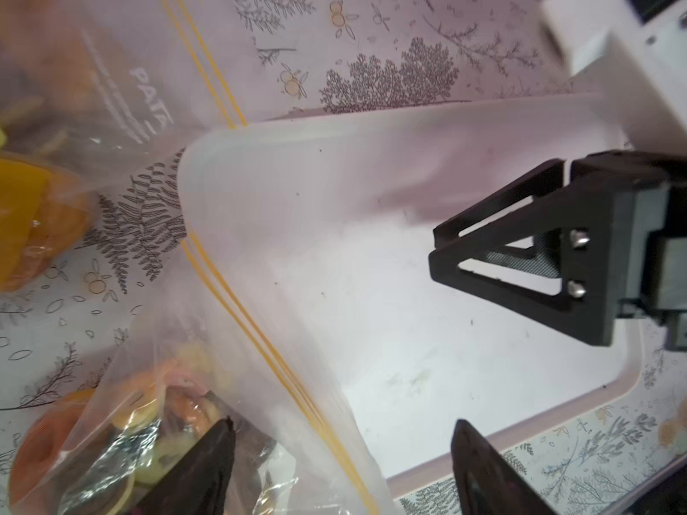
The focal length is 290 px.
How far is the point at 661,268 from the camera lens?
0.348ft

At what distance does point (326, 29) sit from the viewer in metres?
0.215

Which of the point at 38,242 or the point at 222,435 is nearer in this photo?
the point at 222,435

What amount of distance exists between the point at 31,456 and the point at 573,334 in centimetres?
26.5

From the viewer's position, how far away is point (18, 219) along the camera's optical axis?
14.3cm

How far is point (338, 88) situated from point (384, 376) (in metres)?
0.206

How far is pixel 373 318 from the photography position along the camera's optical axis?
0.218 meters

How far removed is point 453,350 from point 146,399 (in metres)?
0.216

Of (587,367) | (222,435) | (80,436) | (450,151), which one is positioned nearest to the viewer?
(222,435)

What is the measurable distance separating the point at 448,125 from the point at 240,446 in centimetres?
27.1

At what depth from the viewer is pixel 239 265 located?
19.5 cm

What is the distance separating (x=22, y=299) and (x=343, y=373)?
20.2 cm

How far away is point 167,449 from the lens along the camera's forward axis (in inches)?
6.26

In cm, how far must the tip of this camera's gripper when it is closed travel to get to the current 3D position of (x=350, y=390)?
12.6

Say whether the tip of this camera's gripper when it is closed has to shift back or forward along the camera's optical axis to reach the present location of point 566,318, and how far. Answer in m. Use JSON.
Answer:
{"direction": "forward", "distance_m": 0.032}

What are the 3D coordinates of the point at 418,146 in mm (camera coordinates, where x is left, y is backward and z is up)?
(-59, -230, 82)

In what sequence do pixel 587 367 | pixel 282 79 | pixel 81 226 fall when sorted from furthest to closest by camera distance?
pixel 587 367 > pixel 282 79 > pixel 81 226

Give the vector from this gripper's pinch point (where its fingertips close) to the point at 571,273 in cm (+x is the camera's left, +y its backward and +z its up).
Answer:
(-9.8, -3.0, 4.7)

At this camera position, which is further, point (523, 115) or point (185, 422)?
point (523, 115)

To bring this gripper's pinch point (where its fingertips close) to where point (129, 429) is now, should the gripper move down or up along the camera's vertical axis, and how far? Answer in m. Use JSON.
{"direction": "down", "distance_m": 0.031}

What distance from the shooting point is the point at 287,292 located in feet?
0.664

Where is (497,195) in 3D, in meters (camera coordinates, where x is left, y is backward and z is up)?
(-0.092, -0.173, 0.034)

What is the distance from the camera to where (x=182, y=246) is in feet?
0.619

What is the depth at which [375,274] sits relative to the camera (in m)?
0.218

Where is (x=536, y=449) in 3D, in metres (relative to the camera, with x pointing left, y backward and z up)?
(-0.180, -0.261, -0.168)

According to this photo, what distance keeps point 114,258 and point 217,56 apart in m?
0.140

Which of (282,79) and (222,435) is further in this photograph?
(282,79)
